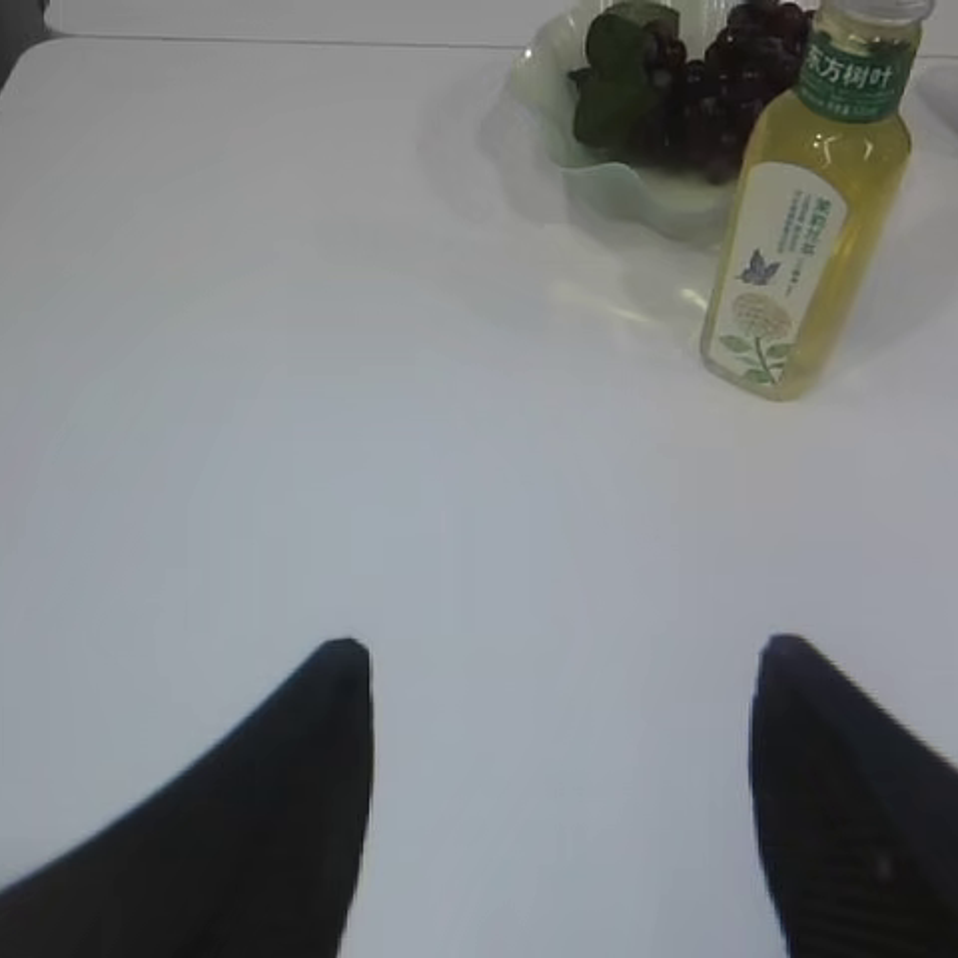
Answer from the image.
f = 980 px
In this image, is the bottle at (825,164) less than 500 mm from the tips of the fingers? -> yes
